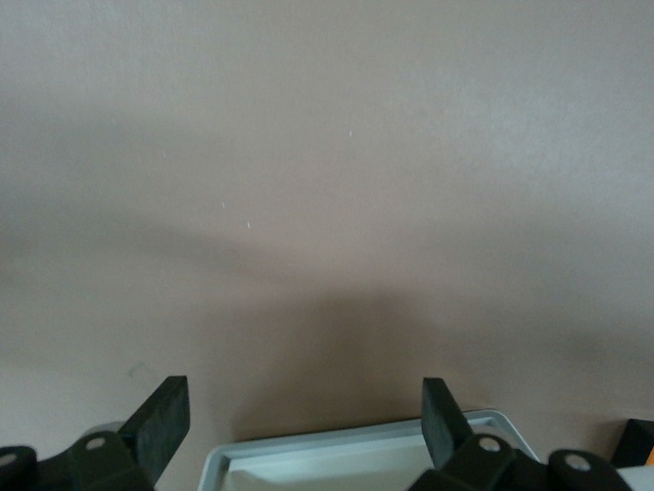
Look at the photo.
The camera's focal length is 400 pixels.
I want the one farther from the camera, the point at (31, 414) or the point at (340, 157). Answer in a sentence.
For the point at (31, 414) versus the point at (340, 157), the deeper object is the point at (31, 414).
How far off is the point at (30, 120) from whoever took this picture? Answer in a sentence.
Looking through the camera, the point at (30, 120) is about 29.7 centimetres away.
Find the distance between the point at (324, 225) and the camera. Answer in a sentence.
The estimated depth of the point at (324, 225) from the camera is 32.7 centimetres.
